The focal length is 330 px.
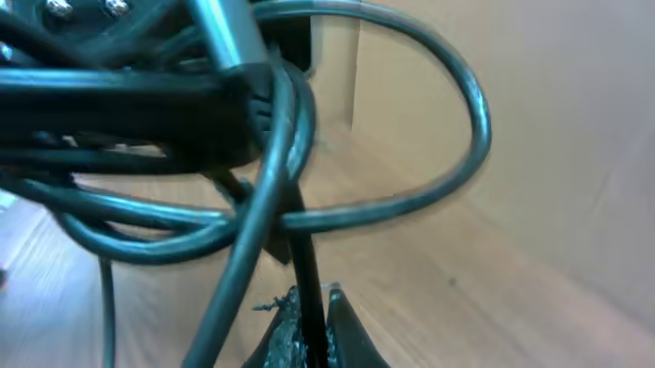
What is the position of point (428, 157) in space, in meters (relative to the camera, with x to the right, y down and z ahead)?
(0.223, -0.053, 0.715)

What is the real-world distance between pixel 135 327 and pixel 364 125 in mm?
740

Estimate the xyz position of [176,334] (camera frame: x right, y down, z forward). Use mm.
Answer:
(-172, 177, 383)

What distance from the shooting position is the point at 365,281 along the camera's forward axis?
457 mm

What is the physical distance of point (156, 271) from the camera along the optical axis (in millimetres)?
475

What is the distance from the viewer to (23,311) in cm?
41.3

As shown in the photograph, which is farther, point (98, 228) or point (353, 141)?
point (353, 141)

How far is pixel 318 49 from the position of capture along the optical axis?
175 mm

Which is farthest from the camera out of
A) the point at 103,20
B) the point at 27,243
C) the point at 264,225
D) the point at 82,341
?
the point at 27,243

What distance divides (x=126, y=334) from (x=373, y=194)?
0.459 m

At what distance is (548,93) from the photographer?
1.504ft

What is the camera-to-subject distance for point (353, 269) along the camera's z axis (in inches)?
18.79

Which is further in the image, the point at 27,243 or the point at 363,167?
the point at 363,167

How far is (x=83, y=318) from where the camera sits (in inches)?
15.91

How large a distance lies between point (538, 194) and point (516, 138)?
92mm

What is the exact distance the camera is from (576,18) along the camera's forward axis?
411 mm

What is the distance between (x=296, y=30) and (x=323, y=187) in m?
0.538

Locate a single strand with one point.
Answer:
(300,260)
